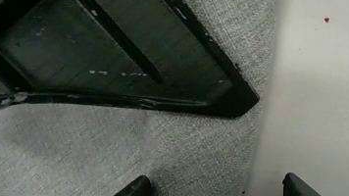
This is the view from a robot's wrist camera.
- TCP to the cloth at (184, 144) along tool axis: 1.8 centimetres.
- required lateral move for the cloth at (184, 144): Left.
